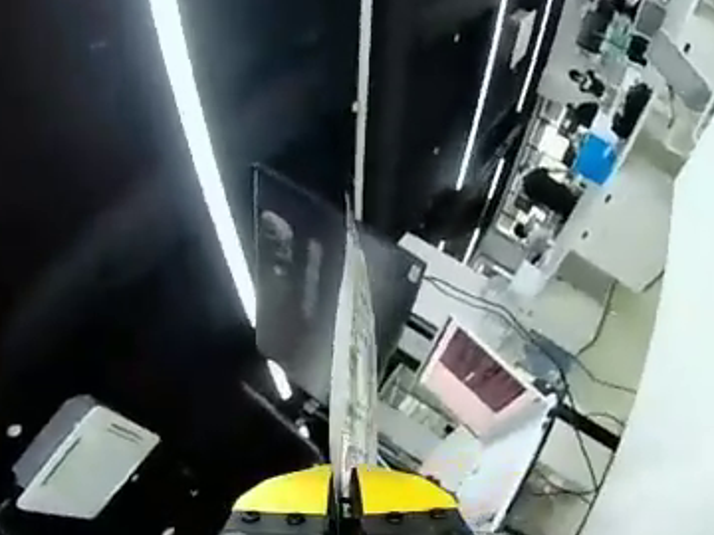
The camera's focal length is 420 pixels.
Okay, the surface at 572,244 versus the surface at 292,32: which one's closer to the camera? Answer in a sentence.
Answer: Of the surface at 572,244 and the surface at 292,32, the camera is closer to the surface at 292,32.
Between the surface at 310,115 and the surface at 70,54, which is nearer the lens? Answer in a sentence.
Answer: Of the surface at 310,115 and the surface at 70,54, the one nearer the lens is the surface at 70,54.
Depth estimate for the surface at 284,74, please. Measure in m. Answer in a sentence.
Answer: The distance from the camera to the surface at 284,74 comes out to 2.50 meters.
please estimate depth for the surface at 286,216
Measure in m. Answer in a sentence.
Answer: The surface at 286,216 is at a depth of 0.75 meters.
Distance from camera to the surface at 510,125: does it exceed 10 meters? True or false?
Answer: False
How long would a straight line from the surface at 292,32 to the surface at 510,125 be (m)? Answer in a sentence.
Answer: The distance of the surface at 292,32 from the surface at 510,125 is about 4.33 meters.
